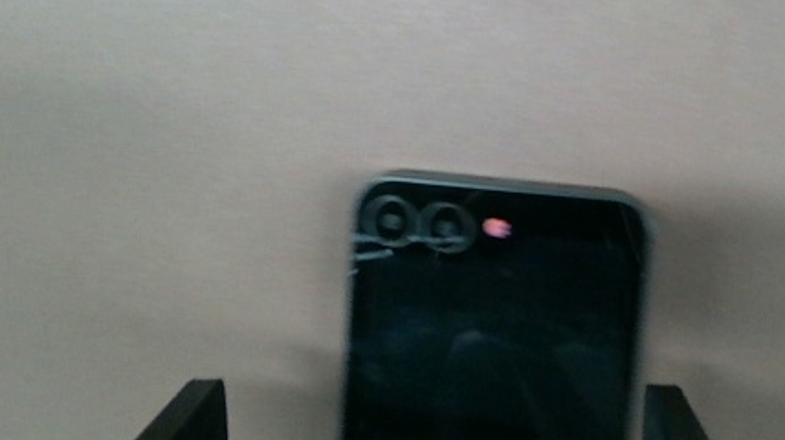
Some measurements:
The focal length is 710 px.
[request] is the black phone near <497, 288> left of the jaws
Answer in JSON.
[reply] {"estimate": false}
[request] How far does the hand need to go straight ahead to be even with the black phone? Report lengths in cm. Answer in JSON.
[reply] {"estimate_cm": 0.9}
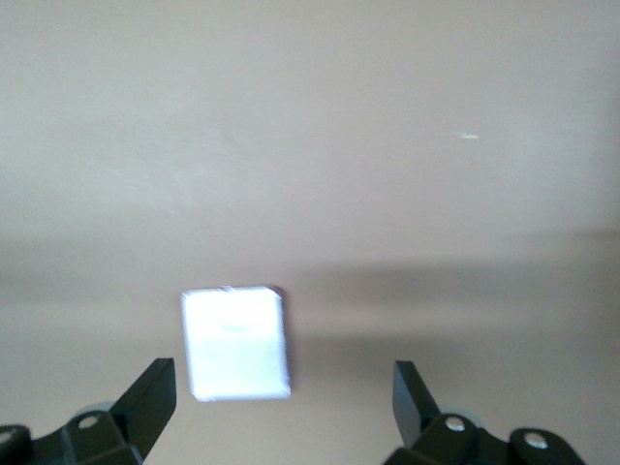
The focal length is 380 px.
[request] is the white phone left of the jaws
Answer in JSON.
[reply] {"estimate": true}
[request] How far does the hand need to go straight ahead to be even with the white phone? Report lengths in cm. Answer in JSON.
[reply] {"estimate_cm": 13.1}
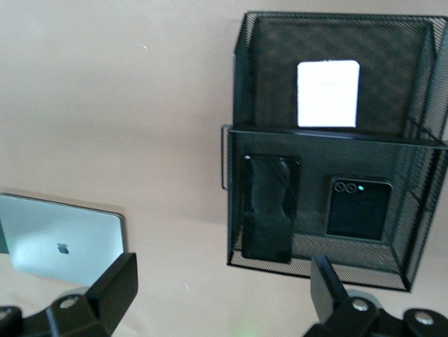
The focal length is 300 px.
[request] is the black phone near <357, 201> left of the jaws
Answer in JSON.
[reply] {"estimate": false}
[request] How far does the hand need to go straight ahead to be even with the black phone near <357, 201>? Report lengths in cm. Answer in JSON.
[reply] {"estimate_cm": 20.7}
